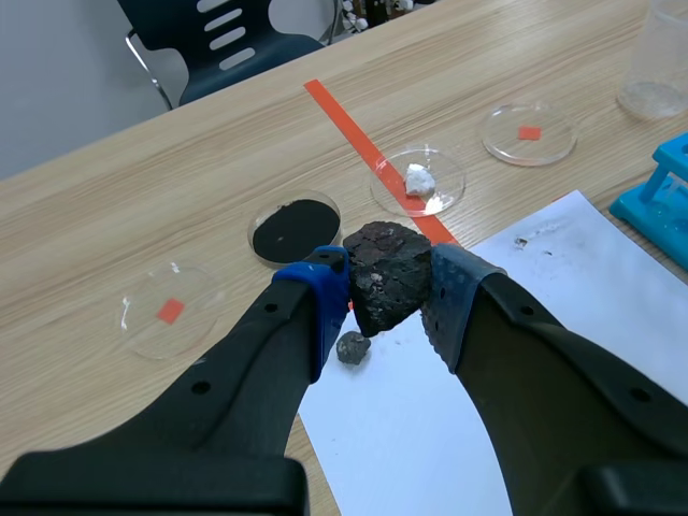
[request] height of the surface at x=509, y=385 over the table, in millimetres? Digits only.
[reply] 198
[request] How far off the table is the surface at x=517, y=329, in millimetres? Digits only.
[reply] 209
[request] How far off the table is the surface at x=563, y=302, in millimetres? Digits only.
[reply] 0
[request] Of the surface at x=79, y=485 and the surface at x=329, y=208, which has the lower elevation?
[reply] surface at x=329, y=208
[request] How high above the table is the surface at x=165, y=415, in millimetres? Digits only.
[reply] 232
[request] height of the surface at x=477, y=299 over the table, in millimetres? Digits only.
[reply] 201
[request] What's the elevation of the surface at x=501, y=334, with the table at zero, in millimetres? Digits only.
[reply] 203
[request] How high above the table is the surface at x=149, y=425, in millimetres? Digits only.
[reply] 233
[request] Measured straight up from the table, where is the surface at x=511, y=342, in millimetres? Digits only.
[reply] 206
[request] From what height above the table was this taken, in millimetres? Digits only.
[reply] 297
